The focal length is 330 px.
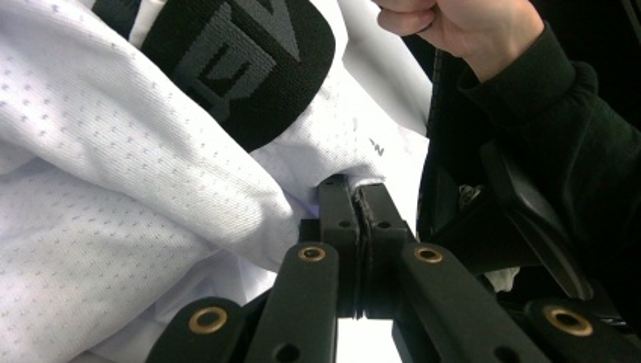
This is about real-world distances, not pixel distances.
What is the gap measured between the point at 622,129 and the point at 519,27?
0.129 m

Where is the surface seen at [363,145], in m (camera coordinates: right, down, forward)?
(0.014, -0.012, 0.110)

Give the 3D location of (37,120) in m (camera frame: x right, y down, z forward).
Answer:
(-0.058, -0.013, 0.067)

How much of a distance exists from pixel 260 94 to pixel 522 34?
22.9cm

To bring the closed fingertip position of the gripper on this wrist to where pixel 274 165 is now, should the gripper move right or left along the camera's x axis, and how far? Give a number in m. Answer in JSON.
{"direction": "left", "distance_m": 0.025}

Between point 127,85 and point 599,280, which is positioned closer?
point 127,85

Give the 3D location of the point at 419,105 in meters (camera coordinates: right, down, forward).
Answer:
(0.102, -0.079, 0.338)

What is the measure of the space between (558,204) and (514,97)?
106 millimetres

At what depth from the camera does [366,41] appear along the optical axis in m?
0.300

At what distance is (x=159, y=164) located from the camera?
7.6 centimetres

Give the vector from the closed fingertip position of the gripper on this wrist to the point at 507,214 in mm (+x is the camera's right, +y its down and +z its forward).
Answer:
(148, 20, 163)

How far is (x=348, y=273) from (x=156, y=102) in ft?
0.192

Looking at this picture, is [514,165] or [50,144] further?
[514,165]

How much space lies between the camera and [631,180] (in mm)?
264

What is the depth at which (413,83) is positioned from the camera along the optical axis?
13.73 inches

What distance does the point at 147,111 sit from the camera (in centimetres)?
7.1

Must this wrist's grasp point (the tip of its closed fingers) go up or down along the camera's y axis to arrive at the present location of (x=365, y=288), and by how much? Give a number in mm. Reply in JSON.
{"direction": "down", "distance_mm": 19}

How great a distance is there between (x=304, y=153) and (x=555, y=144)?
0.262m

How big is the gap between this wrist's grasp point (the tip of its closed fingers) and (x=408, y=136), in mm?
151

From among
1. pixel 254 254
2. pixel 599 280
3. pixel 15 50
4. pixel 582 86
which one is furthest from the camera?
pixel 599 280

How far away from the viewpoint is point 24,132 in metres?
0.066

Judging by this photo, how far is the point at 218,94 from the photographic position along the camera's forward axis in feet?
0.285

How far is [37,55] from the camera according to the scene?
0.218 feet

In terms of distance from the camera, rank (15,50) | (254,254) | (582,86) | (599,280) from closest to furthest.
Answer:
1. (15,50)
2. (254,254)
3. (582,86)
4. (599,280)

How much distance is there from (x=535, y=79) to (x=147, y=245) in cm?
28.3

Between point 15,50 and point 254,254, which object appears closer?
point 15,50

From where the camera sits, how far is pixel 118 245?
81 mm
